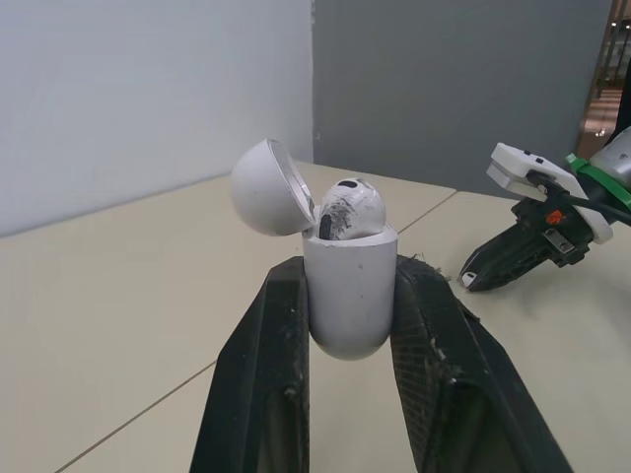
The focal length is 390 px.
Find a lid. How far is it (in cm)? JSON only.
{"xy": [272, 202], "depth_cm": 7.5}
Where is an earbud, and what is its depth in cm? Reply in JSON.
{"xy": [353, 207], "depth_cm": 7.6}
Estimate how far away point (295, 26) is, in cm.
75.8
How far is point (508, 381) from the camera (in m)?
0.060
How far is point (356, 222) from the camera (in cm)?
7.6
